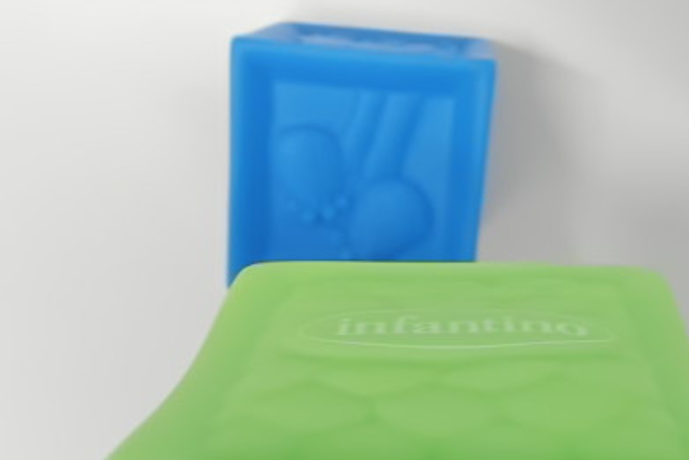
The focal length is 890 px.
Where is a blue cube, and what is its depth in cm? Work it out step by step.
Position in the image: (358, 126)
Edges: (232, 151), (486, 153)
Size in the image = √((486 − 232)² + (153 − 151)²) = 254 px
True size ≈ 5.3 cm
Distance from the camera = focal length × true size ÷ size in the image = 890 × 5.3 ÷ 254 = 18.6 cm
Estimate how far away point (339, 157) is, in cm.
18.8
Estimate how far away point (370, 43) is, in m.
0.20
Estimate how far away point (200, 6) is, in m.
0.23
